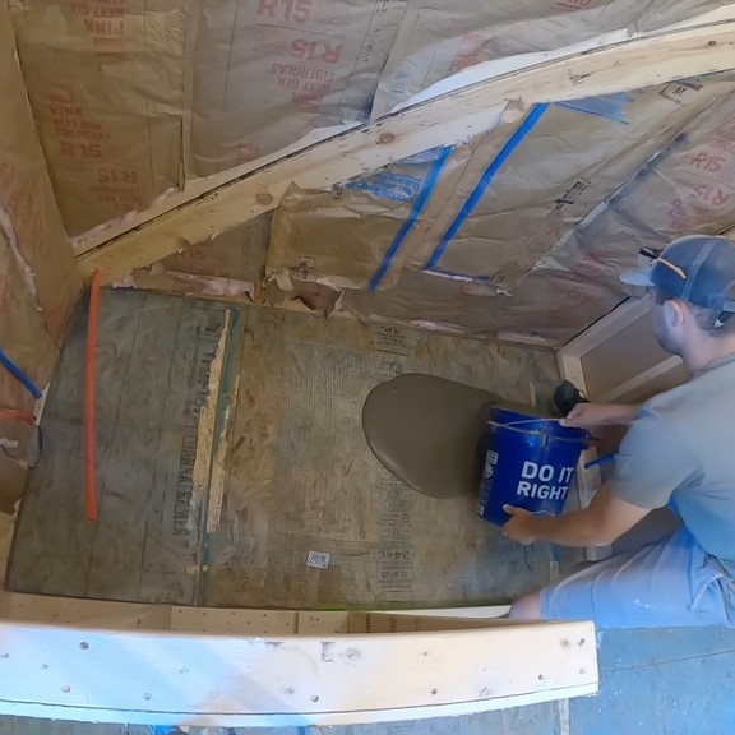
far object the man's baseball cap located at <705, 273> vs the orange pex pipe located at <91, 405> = orange pex pipe
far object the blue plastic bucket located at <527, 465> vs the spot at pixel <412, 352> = spot at pixel <412, 352>
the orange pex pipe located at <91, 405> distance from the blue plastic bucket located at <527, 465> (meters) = 1.207
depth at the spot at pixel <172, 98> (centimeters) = 179.3
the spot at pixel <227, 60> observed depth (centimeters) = 172.3
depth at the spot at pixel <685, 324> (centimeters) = 191.3
